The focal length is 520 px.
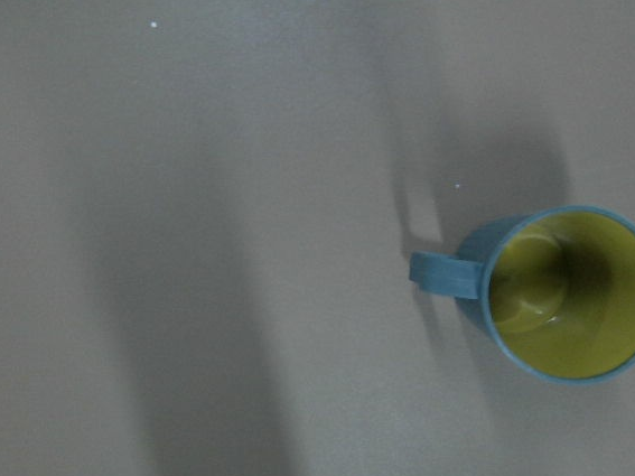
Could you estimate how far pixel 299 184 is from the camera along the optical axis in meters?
0.333

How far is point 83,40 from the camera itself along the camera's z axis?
33.6 cm

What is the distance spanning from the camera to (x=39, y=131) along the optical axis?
339 mm

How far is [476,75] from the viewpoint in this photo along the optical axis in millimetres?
325

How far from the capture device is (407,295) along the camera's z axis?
0.331m

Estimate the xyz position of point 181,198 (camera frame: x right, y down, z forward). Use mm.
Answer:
(-87, -25, 336)

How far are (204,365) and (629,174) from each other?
29.9 cm

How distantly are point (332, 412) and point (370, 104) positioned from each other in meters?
0.200

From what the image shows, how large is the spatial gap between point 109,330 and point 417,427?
21.0 cm

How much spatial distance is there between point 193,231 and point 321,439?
6.27 inches

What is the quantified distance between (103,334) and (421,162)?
0.234 m

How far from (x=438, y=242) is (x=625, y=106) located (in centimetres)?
14.5

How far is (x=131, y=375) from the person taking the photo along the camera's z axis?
0.341 m

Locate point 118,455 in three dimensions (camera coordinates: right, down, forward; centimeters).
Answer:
(-13.1, 14.3, 34.3)

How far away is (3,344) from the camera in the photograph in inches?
13.57

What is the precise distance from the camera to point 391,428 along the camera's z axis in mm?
334

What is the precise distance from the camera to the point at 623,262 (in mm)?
259

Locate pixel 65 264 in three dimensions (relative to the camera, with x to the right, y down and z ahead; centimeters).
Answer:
(-16.3, 1.8, 34.1)
